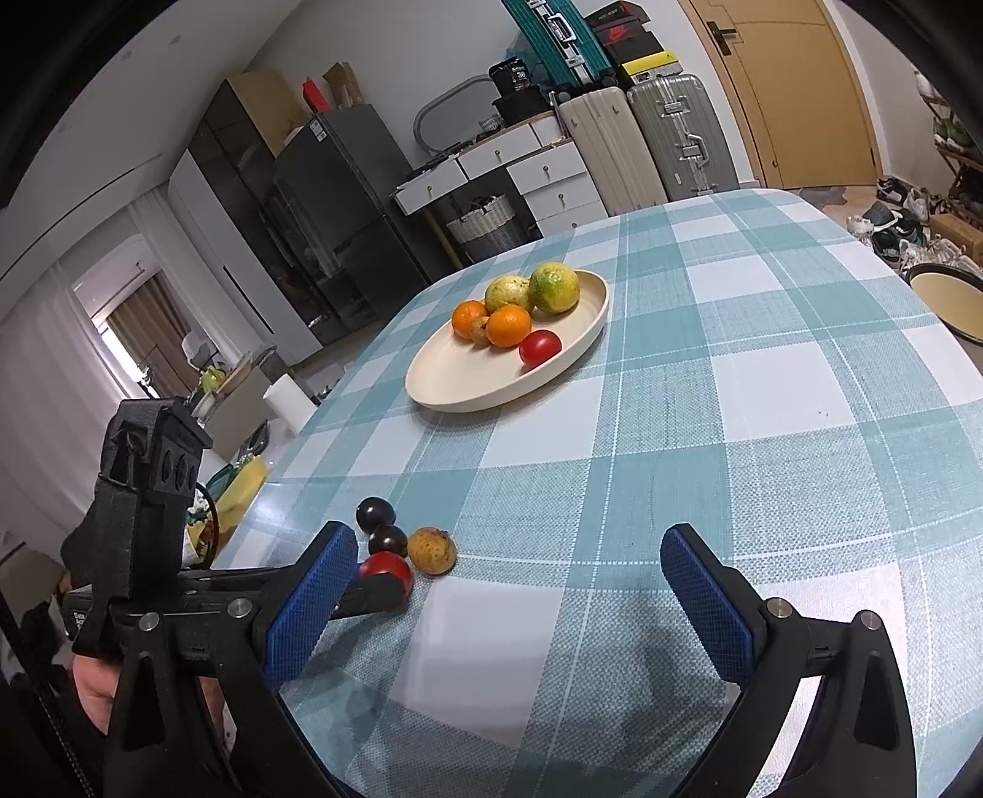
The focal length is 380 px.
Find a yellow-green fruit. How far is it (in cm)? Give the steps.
Position in the image: (554, 283)
Endpoints: (529, 287), (579, 287)
Size in the image = 579 − 529 = 50 px
Actual size ≈ 4.6 cm
Depth = focal length × actual size ÷ size in the image = 380 × 4.6 ÷ 50 = 35.0 cm
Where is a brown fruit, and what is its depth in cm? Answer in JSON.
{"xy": [431, 550], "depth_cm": 19.5}
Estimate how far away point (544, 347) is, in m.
0.279
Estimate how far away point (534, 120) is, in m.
1.449
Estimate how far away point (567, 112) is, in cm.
136.8
